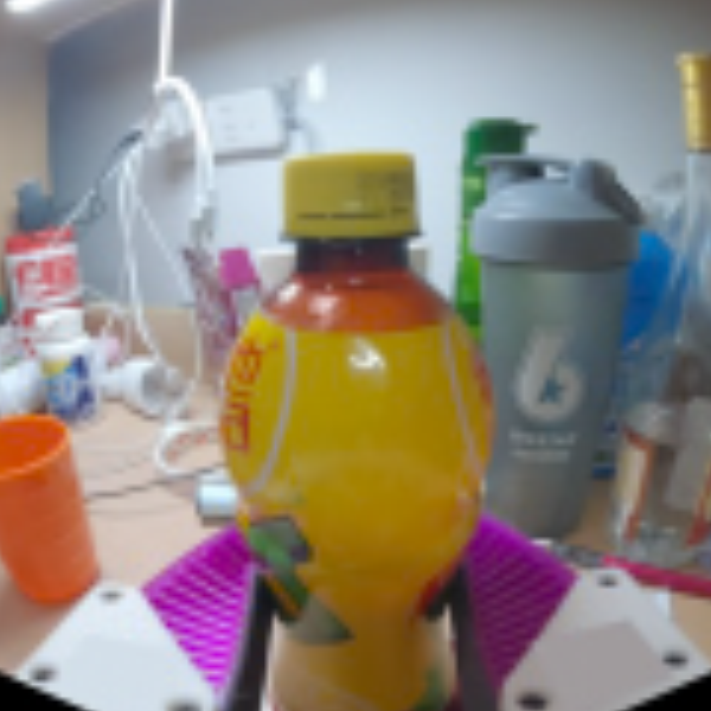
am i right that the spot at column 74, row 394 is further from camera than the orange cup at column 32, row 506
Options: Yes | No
Yes
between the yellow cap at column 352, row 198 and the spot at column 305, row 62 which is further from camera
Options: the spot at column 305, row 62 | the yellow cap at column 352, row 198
the spot at column 305, row 62
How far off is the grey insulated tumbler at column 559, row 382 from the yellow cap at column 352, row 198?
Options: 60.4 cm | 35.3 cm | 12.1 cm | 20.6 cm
20.6 cm
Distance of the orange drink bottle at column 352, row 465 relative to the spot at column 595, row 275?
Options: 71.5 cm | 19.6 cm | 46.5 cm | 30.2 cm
19.6 cm
